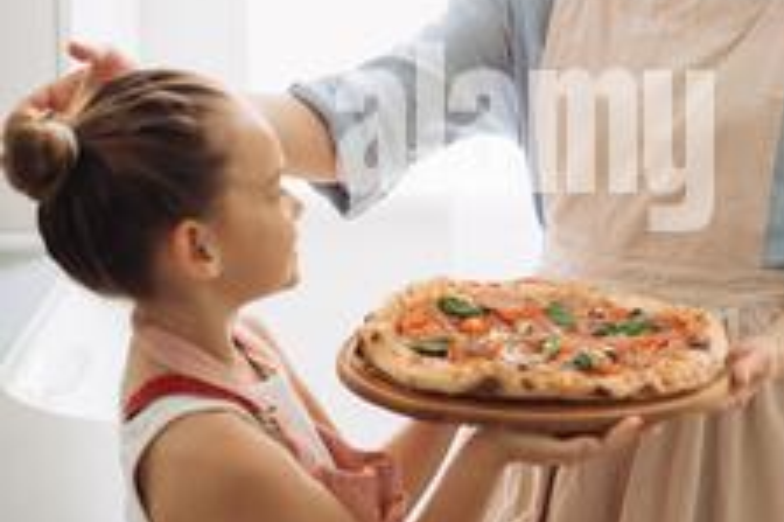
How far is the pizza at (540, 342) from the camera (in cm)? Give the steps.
Endpoints: (354, 335), (727, 347)
True span ≈ 32.8 cm
Apparent span = √((727 - 354)² + (347 - 335)²) = 373 px
Focal length ≈ 1880 px
Distance from the camera = focal length · true span / apparent span = 1880 · 32.8 / 373 = 165.3 cm
